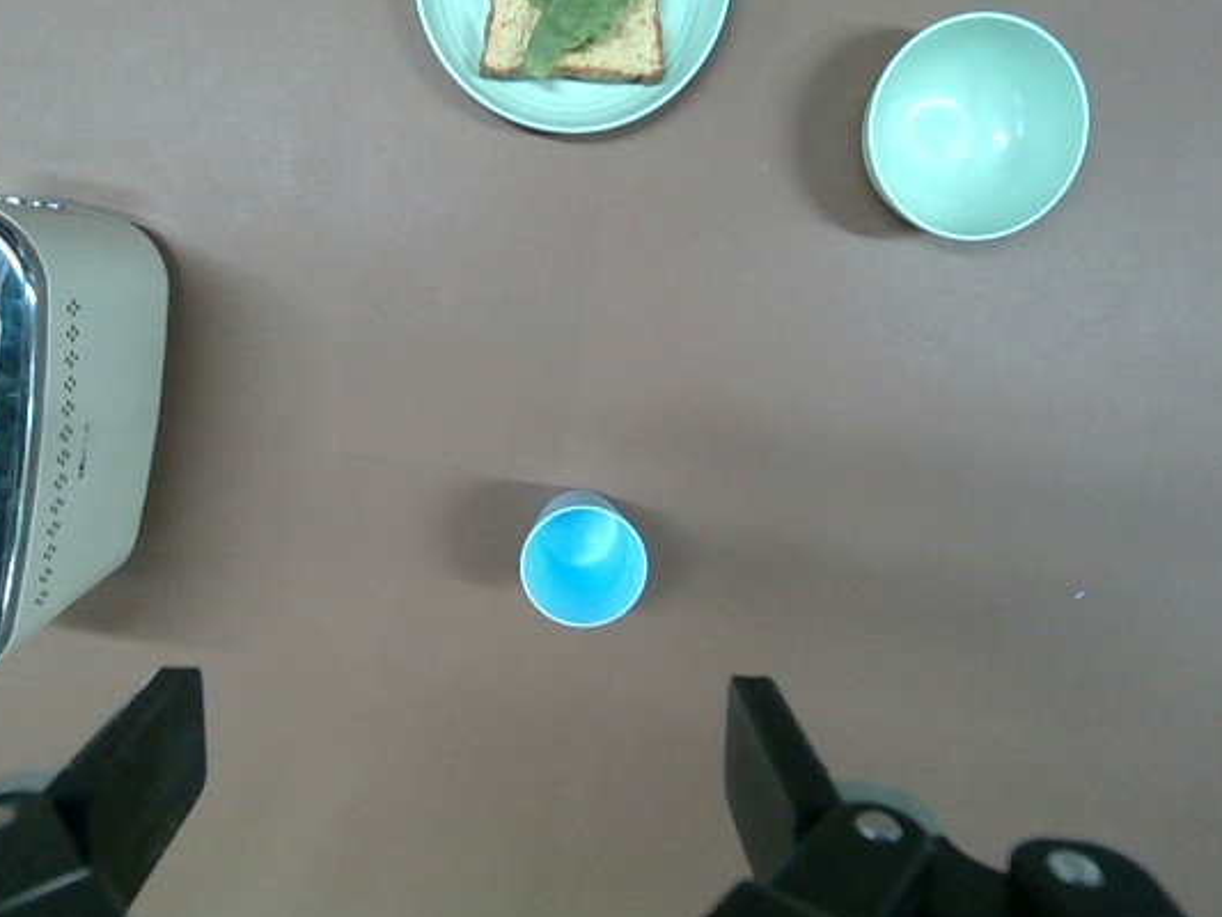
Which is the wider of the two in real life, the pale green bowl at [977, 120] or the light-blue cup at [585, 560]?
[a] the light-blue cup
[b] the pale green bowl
b
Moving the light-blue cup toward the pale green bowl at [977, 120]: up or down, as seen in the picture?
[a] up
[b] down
a
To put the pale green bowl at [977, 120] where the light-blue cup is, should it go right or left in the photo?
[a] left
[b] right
a
